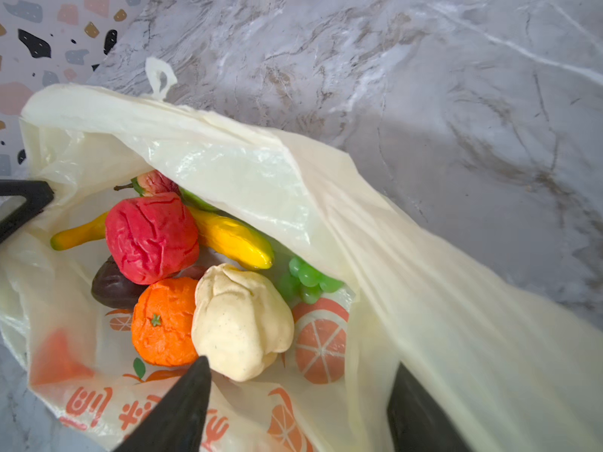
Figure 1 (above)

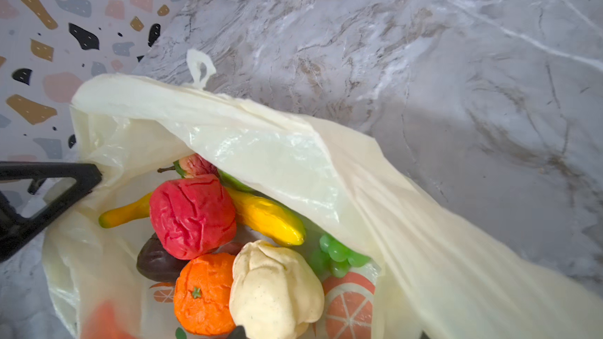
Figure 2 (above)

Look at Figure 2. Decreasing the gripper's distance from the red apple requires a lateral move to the left.
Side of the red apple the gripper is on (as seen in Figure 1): right
